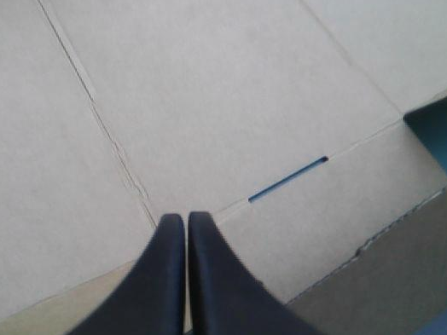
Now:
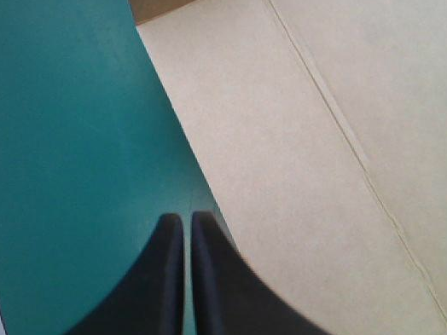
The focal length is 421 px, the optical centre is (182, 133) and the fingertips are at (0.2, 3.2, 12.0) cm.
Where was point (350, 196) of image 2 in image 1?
[76, 125]
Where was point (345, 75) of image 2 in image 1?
[80, 23]
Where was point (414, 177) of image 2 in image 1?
[134, 105]
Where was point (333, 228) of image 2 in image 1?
[56, 155]
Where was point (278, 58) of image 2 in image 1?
[20, 5]
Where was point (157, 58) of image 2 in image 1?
out of view
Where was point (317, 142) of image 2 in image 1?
[50, 77]
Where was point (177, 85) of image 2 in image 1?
out of view
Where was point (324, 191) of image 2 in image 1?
[52, 122]
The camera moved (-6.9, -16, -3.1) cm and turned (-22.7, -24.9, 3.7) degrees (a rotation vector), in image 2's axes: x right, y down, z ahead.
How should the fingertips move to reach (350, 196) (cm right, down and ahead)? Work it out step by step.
Match in image 1: (76, 125)
Lens distortion: small
Corrected for the turn = (76, 125) rotated by (22.7, 24.9, -3.7) degrees = (257, -52)
Parallax in y = -52 - 196 = -248 px
Pixels from centre = -52 - 133 = -185 px
Depth = (focal length * move down - pixels from centre * move ahead) / parallax = (421 * (-16) - (-185) * (-3.1)) / (-248) = (-6736 - 573.5) / (-248) = -7309.5 / (-248) = 29.5 cm
Right of the camera: about 11.6 cm
Down from the camera: about 4.4 cm
Offset = (right, down, depth) - fingertips = (11.6, 4.4, 29.5) - (0.2, 3.2, 12.0) = (11.4, 1.2, 17.5) cm
Between the fingers? no
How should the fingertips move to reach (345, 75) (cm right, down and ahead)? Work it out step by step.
Match in image 1: (80, 23)
Lens distortion: small
Corrected for the turn = (80, 23) rotated by (22.7, 24.9, -3.7) degrees = (252, -184)
Parallax in y = -184 - 75 = -259 px
Pixels from centre = -184 - 133 = -317 px
Depth = (focal length * move down - pixels from centre * move ahead) / parallax = (421 * (-16) - (-317) * (-3.1)) / (-259) = (-6736 - 982.7) / (-259) = -7718.7 / (-259) = 29.8 cm
Right of the camera = (x - centre x) * depth / focal length = (345 - 182) * 29.8 / 421 = 11.5 cm
Down from the camera = (y - centre y) * depth / focal length = (75 - 133) * 29.8 / 421 = -4.1 cm
Offset = (right, down, depth) - fingertips = (11.5, -4.1, 29.8) - (0.2, 3.2, 12.0) = (11.3, -7.3, 17.8) cm
Between the fingers? no
